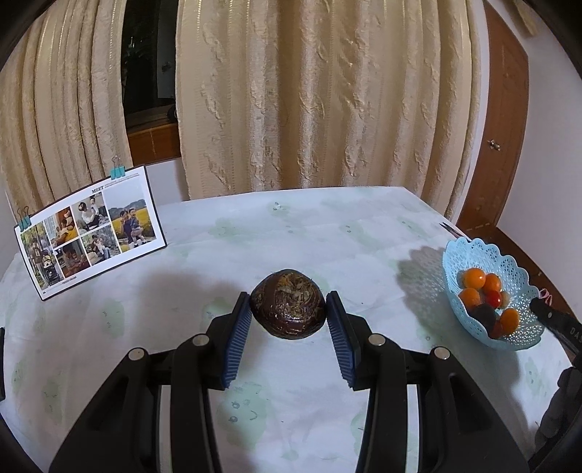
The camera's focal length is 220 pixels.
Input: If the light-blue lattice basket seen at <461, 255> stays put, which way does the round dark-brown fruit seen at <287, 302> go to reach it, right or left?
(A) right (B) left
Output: A
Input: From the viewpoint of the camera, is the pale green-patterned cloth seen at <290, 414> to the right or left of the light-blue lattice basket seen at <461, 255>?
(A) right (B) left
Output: B
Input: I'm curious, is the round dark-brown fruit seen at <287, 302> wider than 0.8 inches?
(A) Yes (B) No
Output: A
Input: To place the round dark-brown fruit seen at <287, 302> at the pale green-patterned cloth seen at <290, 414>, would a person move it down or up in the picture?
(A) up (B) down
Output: B
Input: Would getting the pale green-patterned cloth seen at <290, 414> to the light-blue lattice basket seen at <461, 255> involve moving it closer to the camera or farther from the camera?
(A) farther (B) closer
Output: A
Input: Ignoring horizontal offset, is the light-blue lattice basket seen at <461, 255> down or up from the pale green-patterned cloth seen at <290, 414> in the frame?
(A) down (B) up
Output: B
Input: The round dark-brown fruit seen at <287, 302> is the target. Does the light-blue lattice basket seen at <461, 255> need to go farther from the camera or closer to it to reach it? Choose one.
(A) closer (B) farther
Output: A
